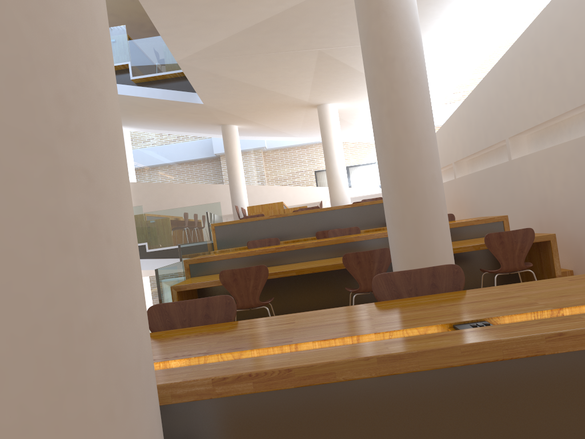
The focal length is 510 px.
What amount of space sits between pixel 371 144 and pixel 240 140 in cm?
389

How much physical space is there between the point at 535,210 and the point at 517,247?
1.80 metres

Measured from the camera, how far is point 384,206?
11.8 feet

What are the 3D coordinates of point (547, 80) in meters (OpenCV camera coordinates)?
(2.43, -1.33, 4.84)

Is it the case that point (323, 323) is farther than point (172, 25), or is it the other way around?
point (172, 25)

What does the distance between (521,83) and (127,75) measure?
819 centimetres

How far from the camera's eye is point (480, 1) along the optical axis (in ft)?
19.2

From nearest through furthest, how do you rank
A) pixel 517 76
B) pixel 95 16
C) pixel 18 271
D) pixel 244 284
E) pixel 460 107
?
pixel 18 271 < pixel 95 16 < pixel 244 284 < pixel 517 76 < pixel 460 107

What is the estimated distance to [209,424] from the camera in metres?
1.20

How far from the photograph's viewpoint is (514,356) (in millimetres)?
1167

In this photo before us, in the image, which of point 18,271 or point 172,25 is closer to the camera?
point 18,271

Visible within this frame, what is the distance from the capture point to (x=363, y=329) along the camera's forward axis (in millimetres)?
1482

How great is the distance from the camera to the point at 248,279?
12.9 ft

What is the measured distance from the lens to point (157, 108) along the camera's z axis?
11449mm

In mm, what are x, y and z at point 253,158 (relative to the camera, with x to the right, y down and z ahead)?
(-1167, -1832, 15111)

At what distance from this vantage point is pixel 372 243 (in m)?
4.93

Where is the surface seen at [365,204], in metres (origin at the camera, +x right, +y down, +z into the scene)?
(1.11, -0.23, 7.75)

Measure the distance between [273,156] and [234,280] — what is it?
11392 millimetres

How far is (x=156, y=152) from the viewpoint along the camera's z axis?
49.9 ft

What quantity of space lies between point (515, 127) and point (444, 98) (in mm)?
3002

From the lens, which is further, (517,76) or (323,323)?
(517,76)

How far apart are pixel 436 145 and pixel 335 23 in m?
3.36

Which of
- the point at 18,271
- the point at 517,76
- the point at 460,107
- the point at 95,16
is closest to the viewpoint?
the point at 18,271
